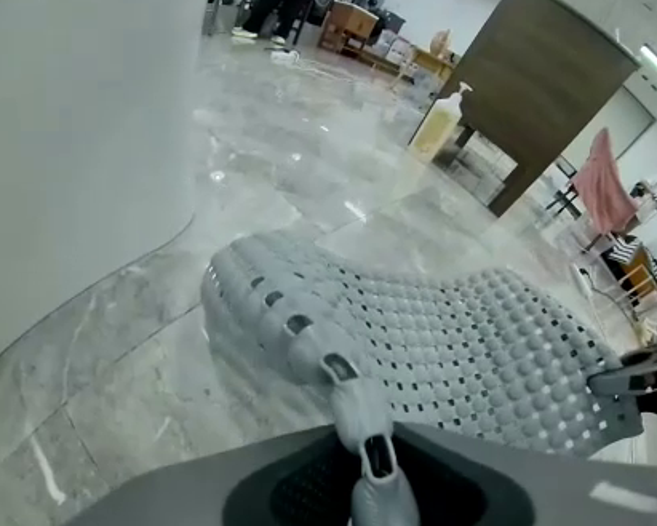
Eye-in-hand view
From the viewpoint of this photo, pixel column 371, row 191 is 56 centimetres away.
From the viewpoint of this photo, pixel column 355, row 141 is 74 centimetres away.
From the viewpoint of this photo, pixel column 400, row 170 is 71 centimetres away.
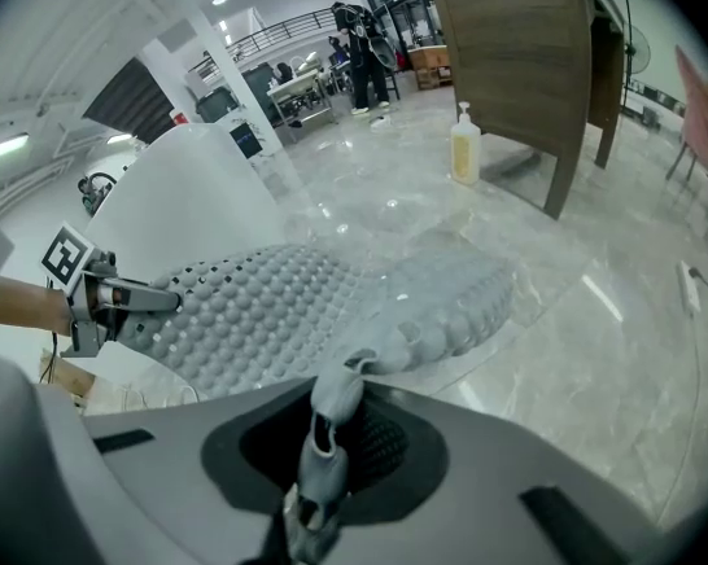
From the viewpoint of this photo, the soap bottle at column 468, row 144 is 56 centimetres away.
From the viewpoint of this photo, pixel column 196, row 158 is 33 centimetres away.
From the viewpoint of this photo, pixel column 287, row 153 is 204 centimetres away.
